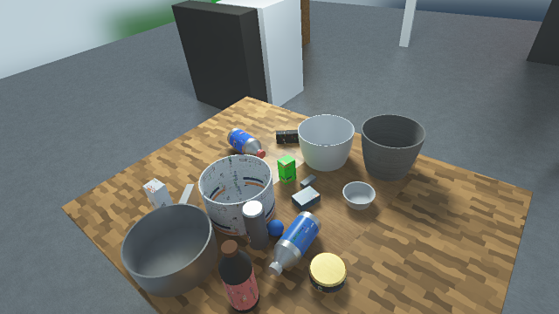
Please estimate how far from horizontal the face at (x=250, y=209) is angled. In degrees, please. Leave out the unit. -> 1
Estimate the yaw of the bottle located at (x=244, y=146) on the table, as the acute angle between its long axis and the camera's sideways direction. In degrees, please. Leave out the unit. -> 49
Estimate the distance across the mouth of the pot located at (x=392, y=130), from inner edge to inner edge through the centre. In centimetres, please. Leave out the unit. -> 17.0
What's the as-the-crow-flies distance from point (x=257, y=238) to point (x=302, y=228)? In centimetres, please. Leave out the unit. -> 11.3
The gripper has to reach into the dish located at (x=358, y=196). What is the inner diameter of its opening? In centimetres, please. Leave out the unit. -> 8.2
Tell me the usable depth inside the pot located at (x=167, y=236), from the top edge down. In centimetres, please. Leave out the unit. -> 8.7
